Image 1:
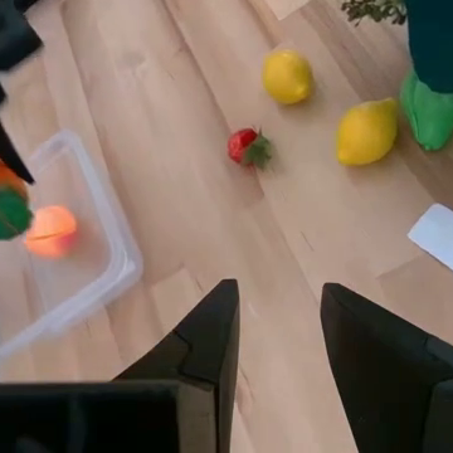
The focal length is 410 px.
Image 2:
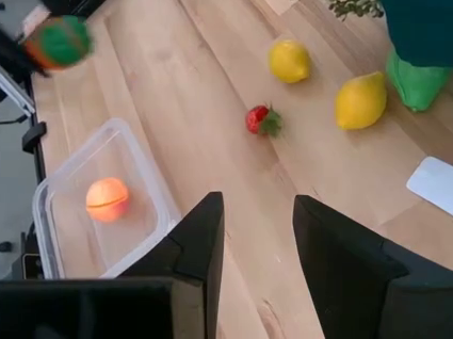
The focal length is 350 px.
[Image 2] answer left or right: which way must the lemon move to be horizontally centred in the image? left
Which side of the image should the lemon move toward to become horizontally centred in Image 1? left
